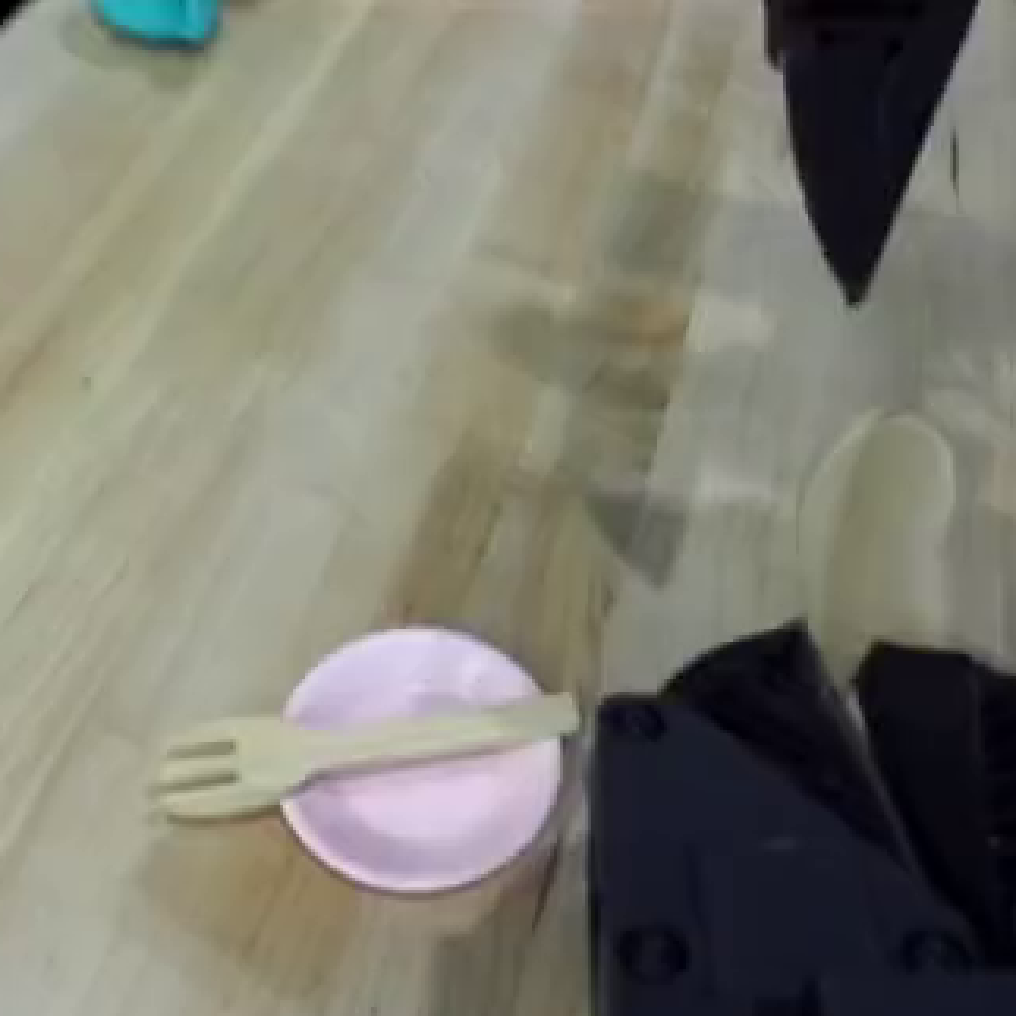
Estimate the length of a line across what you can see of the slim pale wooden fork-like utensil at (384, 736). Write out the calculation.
True size ≈ 11.5 cm
Endpoints: (154, 783), (573, 699)
Size in pixels = √((573 - 154)² + (783 - 699)²) = 427 px
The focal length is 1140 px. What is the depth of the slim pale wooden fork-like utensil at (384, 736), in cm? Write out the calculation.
Depth = focal length · true size / size in pixels = 1140 · 11.5 / 427 = 30.7 cm
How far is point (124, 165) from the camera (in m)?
0.453
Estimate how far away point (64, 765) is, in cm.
31.2
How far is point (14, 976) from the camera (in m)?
0.280
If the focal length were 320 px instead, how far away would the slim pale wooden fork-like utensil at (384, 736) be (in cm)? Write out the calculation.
Depth = focal length · true size / size in pixels = 320 · 11.5 / 427 = 8.6 cm
